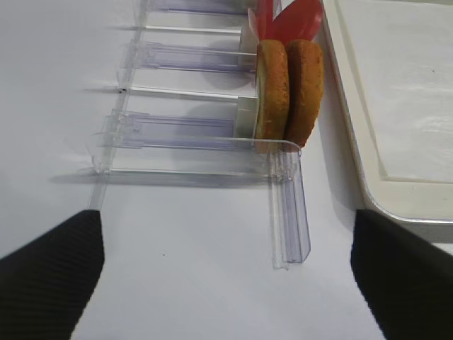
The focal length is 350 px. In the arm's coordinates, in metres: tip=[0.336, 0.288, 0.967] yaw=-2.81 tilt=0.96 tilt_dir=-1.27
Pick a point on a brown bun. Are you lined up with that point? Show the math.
Brown bun: at (306, 65)
Going straight down, the gripper lands at: (217, 314)
Gap right in the image ≈ 0.064 m
Gap up in the image ≈ 0.157 m
Image right, in the arm's axes = (cos(yaw), sin(yaw)) = (cos(-2.81), sin(-2.81)) = (-0.946, -0.326)
Image up, in the arm's axes = (-sin(yaw), cos(yaw)) = (0.326, -0.946)
Move = gap right × image right + gap up × image up = 0.064 × (-0.946, -0.326) + 0.157 × (0.326, -0.946) = (-0.009, -0.169) m
Goal = tip + move = (0.336, 0.288) + (-0.009, -0.169) = (0.327, 0.119) m
Length of the move = √((-0.009)² + (-0.169)²) = 0.169 m
Lined up (within 0.02 m)? 0.169 ≥ 0.02, so no
